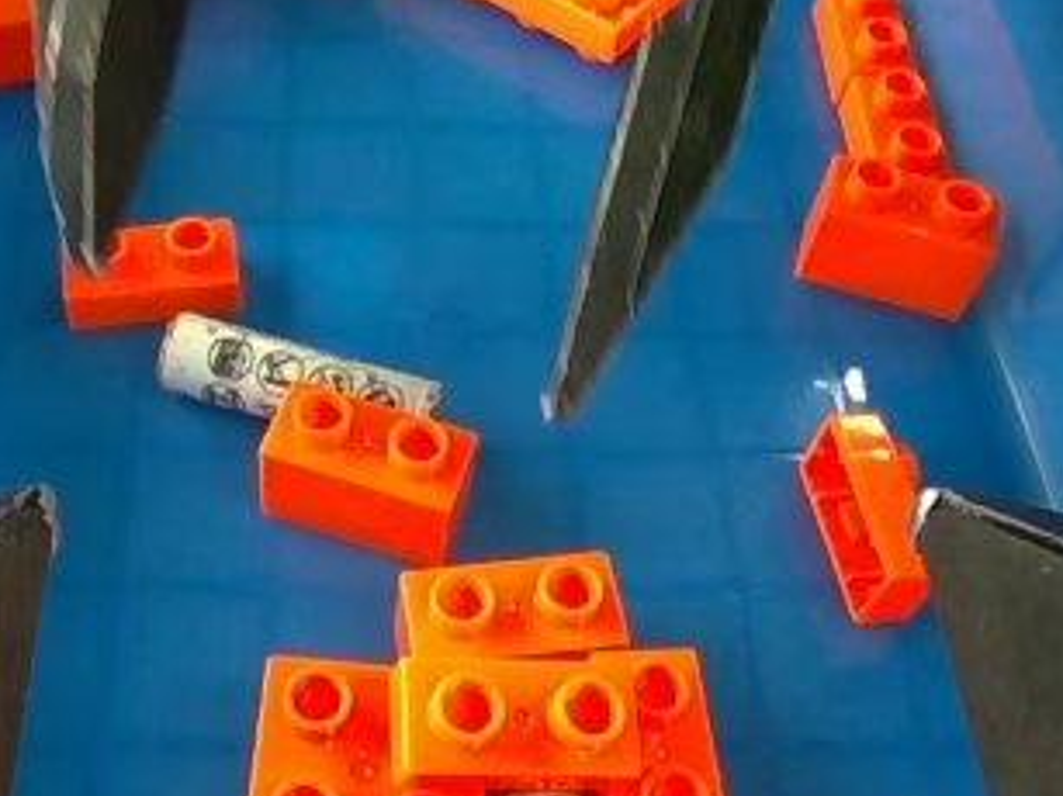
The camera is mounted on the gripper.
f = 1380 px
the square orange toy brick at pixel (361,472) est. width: 2.2 cm
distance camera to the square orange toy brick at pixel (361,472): 20.3 cm
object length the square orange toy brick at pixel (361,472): 3.0 cm
